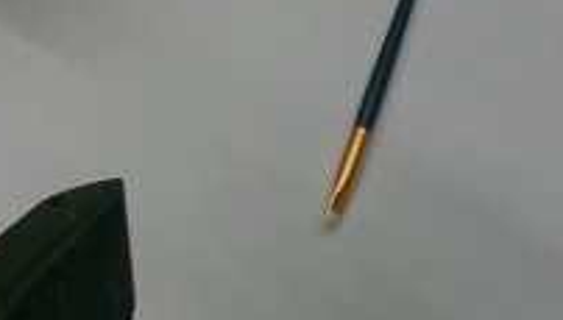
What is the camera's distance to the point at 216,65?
0.837ft

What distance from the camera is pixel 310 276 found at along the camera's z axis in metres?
0.21

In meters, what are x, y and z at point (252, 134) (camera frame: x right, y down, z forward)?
(-0.011, -0.010, 0.239)

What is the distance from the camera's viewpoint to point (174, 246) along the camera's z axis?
0.723 ft

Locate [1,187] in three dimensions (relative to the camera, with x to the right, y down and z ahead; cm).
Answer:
(-10.5, 1.1, 23.7)

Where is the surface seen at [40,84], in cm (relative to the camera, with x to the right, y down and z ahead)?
(-9.8, -3.1, 25.7)

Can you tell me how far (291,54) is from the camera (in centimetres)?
25.5

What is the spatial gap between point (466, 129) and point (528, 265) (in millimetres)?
58

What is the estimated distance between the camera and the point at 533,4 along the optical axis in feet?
0.85

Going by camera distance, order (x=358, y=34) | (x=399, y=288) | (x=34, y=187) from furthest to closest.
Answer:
(x=358, y=34)
(x=34, y=187)
(x=399, y=288)

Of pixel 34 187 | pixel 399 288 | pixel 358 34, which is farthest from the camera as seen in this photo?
pixel 358 34

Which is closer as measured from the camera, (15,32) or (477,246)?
(477,246)

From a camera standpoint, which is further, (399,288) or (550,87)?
(550,87)

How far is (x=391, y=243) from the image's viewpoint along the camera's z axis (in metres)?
0.21

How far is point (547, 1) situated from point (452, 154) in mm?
90

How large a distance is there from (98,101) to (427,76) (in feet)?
0.44

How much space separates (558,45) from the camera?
0.811ft

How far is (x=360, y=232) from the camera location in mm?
217

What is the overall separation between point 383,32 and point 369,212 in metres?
0.08

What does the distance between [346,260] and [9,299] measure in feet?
0.52

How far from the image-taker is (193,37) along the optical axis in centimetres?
26.3

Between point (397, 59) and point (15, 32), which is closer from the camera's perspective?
point (397, 59)

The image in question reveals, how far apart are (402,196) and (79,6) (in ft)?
0.54
